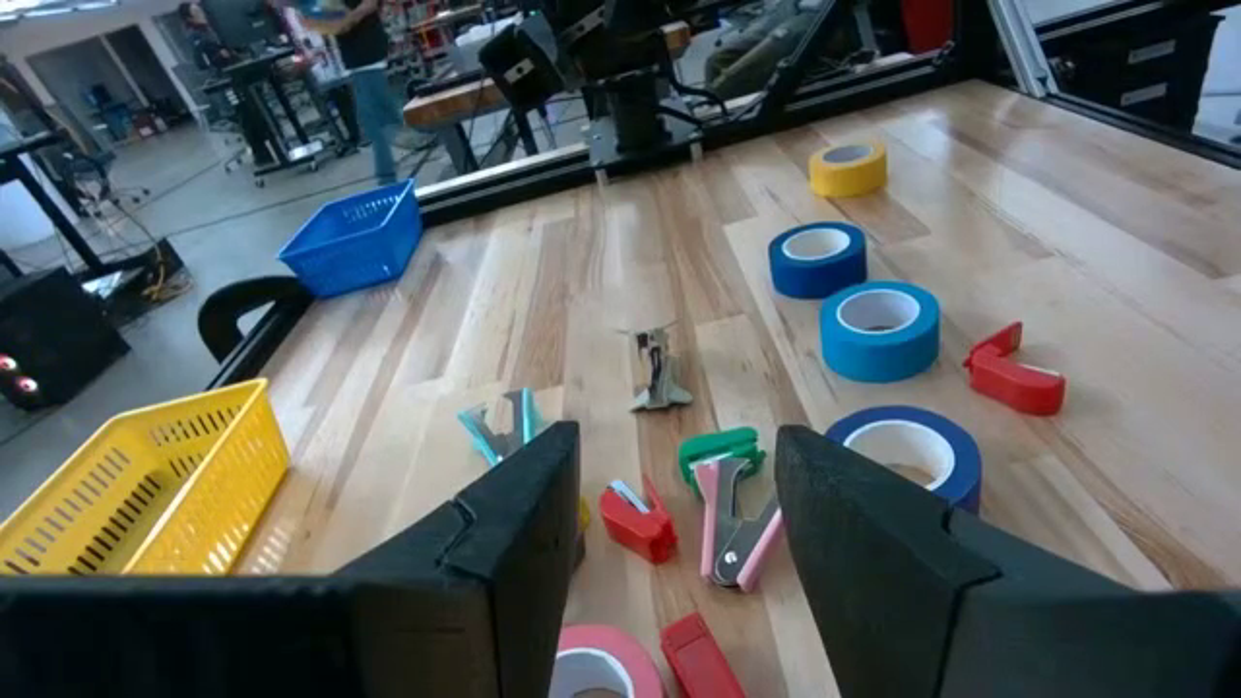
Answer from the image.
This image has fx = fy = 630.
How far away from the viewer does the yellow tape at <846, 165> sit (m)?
0.507 m

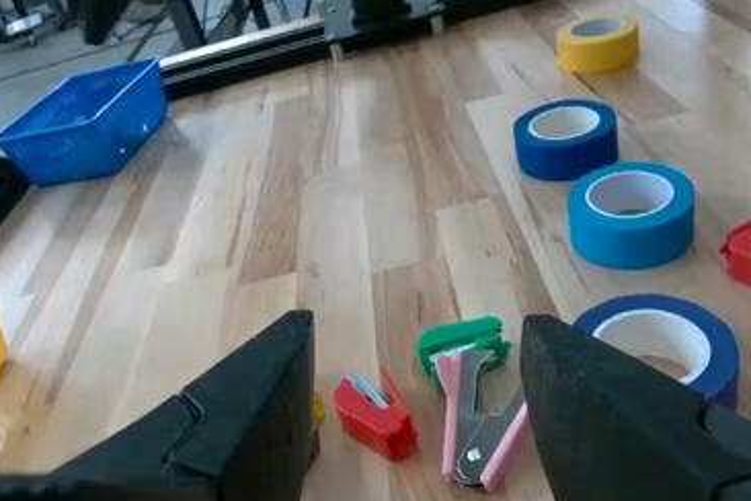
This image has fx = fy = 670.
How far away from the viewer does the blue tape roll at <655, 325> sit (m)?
0.266 m

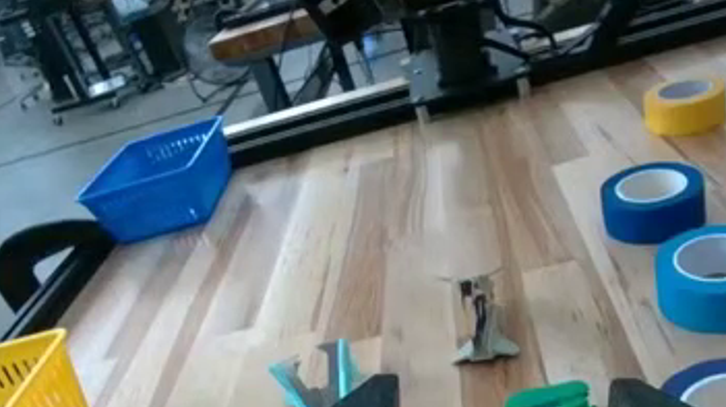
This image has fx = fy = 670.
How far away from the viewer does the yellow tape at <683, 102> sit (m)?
0.507 m

